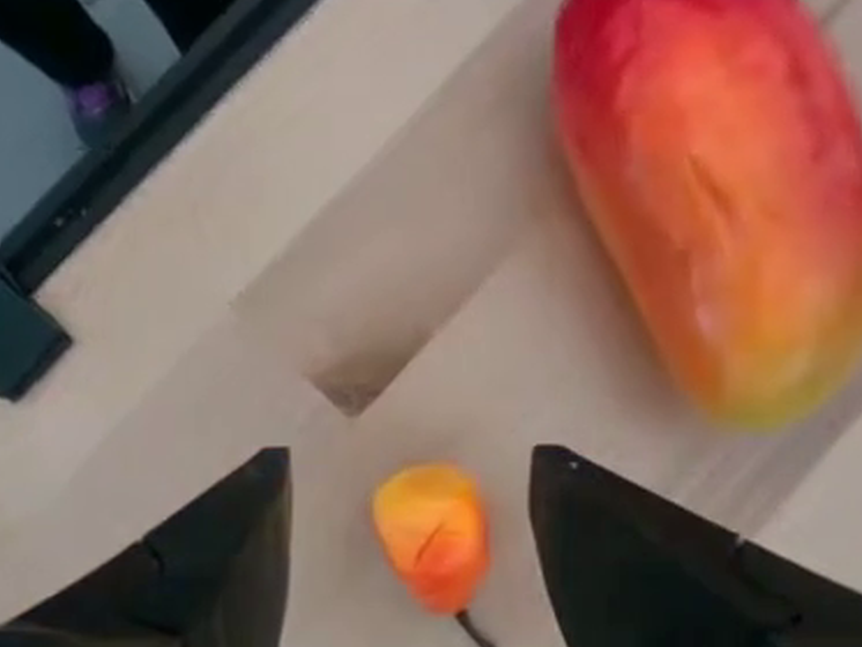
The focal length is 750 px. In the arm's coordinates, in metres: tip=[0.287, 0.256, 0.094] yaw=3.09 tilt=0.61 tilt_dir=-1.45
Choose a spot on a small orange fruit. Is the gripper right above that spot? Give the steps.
Small orange fruit: pixel (431, 534)
Spot straight below the gripper: (415, 493)
Offset right in the picture ≈ 0.004 m
Offset up in the picture ≈ -0.010 m
Picture right, in the arm's axes = (cos(yaw), sin(yaw)) = (cos(3.09), sin(3.09)) = (-0.999, 0.052)
Picture up, in the arm's axes = (-sin(yaw), cos(yaw)) = (-0.052, -0.999)
Move = offset right · picture right + offset up · picture up = 0.004 · (-0.999, 0.052) + (-0.010) · (-0.052, -0.999) = (-0.003, 0.010) m
Target = tip + move = (0.287, 0.256) + (-0.003, 0.010) = (0.284, 0.266) m
Distance to move = √((-0.003)² + 0.010²) = 0.010 m
Lined up (within 0.02 m)? 0.010 < 0.02, so yes
